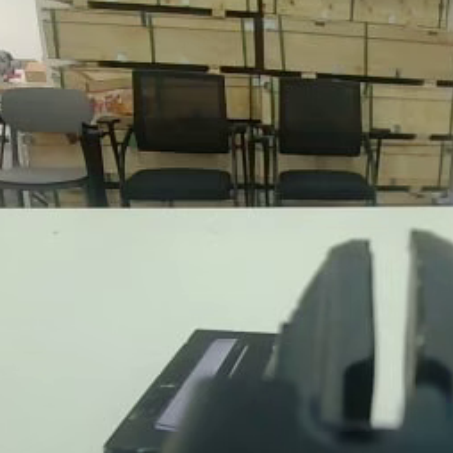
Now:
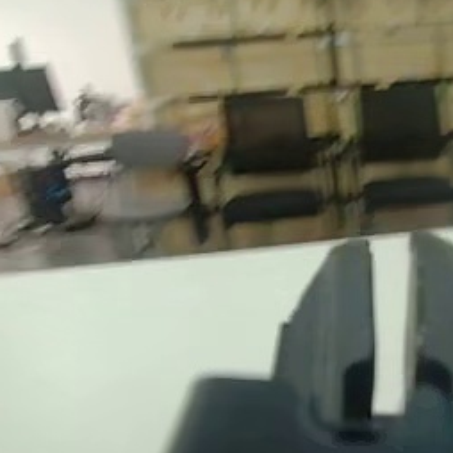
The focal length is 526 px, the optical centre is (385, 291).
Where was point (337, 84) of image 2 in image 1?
[262, 68]
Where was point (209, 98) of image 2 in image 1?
[122, 65]
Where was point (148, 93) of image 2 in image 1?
[54, 52]
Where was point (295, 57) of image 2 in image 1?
[219, 35]
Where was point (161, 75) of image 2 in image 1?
[69, 36]
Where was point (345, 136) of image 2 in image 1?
[264, 122]
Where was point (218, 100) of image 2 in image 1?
[131, 68]
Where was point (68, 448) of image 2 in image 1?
out of view
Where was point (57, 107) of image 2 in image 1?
out of view
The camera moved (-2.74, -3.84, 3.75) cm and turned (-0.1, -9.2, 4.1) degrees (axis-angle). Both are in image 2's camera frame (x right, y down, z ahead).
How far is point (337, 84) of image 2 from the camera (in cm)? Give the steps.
Match in image 1: (262, 68)
Lens distortion: small
Without the rotation = (262, 68) rotated by (0.1, 9.2, -4.1) degrees = (333, 79)
Parallax in y = 79 − 84 = -5 px, too small to triangulate
Depth by eye ≈ 263.0 cm
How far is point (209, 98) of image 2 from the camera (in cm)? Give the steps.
Match in image 1: (122, 65)
Lens distortion: small
Without the rotation = (122, 65) rotated by (0.1, 9.2, -4.1) degrees = (206, 94)
Parallax in y = 94 − 98 = -4 px, too small to triangulate
Depth by eye ≈ 269.5 cm
